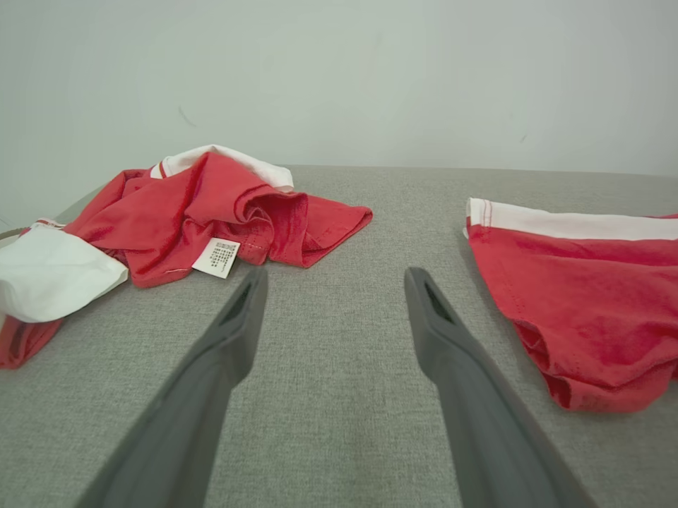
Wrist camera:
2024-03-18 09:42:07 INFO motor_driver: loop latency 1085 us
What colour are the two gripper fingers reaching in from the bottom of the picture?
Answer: Dark grey
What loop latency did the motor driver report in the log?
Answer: The motor driver reported a loop latency of 1085 us.
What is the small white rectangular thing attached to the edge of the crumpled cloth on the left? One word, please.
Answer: Label
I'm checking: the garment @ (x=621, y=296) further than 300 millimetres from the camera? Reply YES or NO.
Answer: NO
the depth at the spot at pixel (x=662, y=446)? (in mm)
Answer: Approx. 150 millimetres
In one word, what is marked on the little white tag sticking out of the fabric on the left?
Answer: Text
